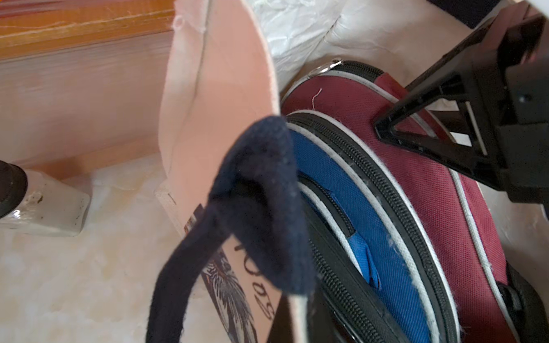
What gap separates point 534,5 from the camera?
0.238 feet

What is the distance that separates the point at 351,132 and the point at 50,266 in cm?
32.5

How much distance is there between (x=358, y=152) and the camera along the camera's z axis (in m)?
0.139

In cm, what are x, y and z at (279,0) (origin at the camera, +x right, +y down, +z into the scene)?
(0.2, -7.1, 11.5)

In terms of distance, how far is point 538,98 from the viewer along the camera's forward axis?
0.250 feet

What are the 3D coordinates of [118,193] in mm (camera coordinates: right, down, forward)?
(-173, 20, 328)

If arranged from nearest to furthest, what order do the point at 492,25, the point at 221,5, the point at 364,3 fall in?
1. the point at 221,5
2. the point at 492,25
3. the point at 364,3

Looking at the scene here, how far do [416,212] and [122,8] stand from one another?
0.247 metres

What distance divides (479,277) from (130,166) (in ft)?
1.120

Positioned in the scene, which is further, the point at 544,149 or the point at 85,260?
the point at 85,260

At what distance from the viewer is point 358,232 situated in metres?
0.144

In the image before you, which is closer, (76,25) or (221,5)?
(221,5)

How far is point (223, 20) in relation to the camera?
84 millimetres

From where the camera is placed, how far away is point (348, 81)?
166mm

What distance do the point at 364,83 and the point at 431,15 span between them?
51 millimetres

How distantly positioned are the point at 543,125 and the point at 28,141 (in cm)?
44.7

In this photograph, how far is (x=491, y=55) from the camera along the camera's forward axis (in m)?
0.092

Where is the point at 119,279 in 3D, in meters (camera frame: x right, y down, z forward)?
(-0.154, 0.099, 0.304)

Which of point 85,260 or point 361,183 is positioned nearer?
point 361,183

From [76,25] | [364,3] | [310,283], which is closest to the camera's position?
[310,283]

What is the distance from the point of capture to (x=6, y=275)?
0.300 metres

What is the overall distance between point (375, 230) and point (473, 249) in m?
0.057

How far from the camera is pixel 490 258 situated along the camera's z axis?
14.7 cm
